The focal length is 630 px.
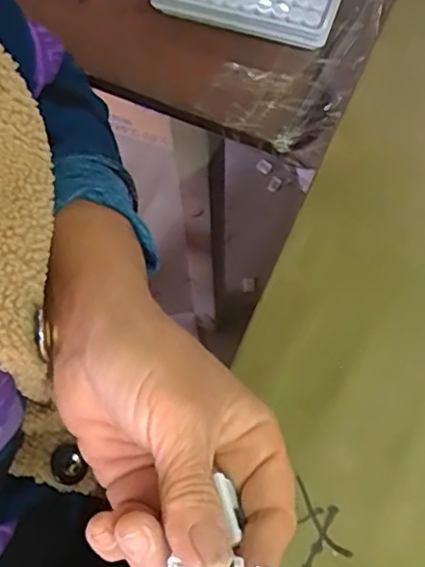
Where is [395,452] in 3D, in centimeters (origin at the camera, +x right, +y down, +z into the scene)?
(8.8, 8.1, 30.2)

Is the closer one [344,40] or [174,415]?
[174,415]

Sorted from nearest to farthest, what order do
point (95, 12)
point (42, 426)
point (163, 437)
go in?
point (163, 437), point (42, 426), point (95, 12)

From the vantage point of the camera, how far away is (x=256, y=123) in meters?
0.427

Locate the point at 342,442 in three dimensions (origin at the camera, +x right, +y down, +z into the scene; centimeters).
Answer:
(6.3, 7.7, 30.4)

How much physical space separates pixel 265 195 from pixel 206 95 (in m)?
0.812

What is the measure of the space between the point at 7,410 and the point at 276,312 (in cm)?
14.4

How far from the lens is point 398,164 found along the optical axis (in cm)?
37.8

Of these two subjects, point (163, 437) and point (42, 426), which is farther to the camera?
point (42, 426)

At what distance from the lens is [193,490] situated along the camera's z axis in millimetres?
219

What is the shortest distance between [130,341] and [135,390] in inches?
0.82

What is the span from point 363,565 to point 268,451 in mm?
90

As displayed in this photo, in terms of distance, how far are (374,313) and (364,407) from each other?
0.052 m

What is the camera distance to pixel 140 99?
44.7 cm

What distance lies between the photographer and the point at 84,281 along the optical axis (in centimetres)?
27.8

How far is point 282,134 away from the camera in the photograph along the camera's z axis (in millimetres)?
418

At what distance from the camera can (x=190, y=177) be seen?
2.134 ft

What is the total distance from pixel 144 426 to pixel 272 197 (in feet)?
3.409

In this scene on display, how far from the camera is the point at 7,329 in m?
0.249

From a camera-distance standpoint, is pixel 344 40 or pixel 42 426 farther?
pixel 344 40

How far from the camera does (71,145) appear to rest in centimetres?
34.0

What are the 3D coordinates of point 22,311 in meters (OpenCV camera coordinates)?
(-0.077, 0.011, 0.257)

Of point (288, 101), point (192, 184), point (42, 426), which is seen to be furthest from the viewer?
point (192, 184)
